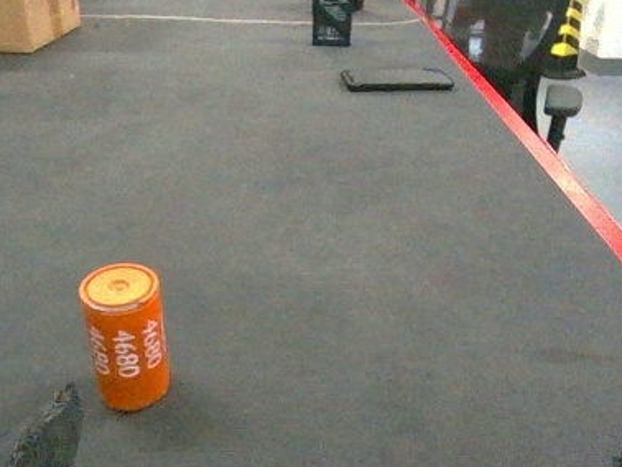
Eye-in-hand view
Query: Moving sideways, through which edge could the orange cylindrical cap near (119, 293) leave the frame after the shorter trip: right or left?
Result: left
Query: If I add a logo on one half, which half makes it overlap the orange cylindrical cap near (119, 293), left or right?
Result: left
